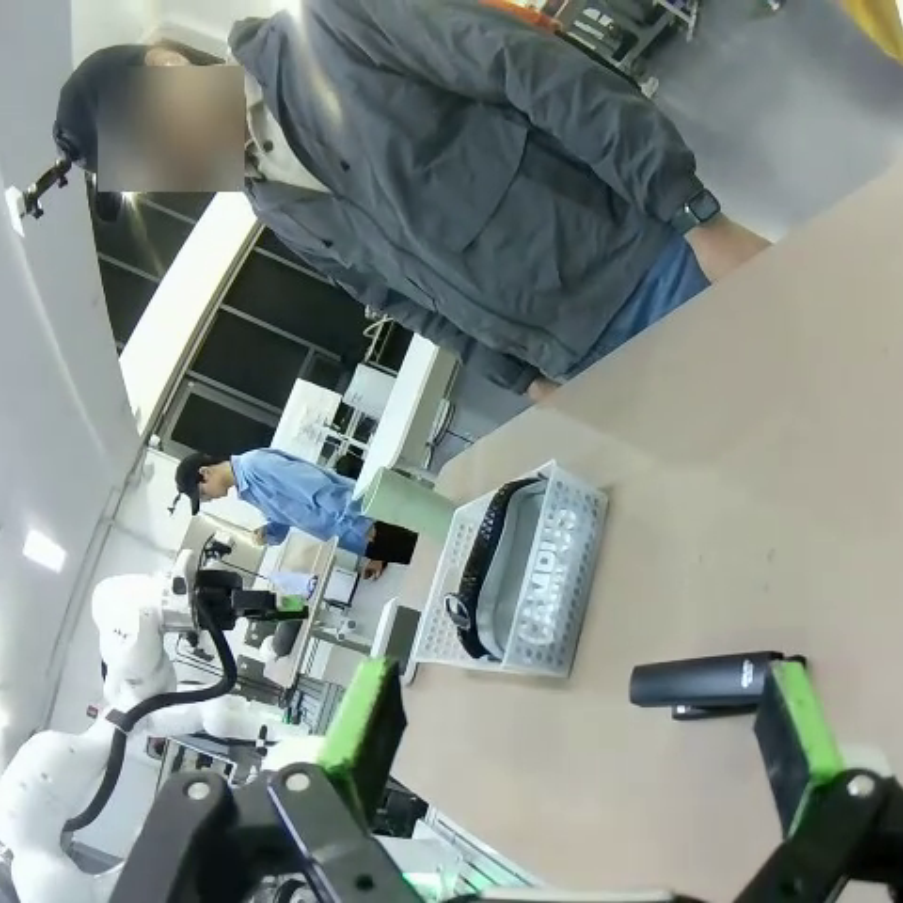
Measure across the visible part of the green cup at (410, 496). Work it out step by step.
Real size: about 7.8 cm
Edge pixels: (401, 526), (416, 481)
Apparent size = sqrt((416 - 401)^2 + (526 - 481)^2) = 47 px
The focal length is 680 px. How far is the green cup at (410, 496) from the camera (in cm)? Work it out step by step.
Depth = focal length * real size / apparent size = 680 * 7.8 / 47 = 112.9 cm
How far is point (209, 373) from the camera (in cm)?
530.9
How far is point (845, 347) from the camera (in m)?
0.460
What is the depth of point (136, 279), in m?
4.855
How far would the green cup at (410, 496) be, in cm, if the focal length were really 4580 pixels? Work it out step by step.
Depth = focal length * real size / apparent size = 4580 * 7.8 / 47 = 760.1 cm
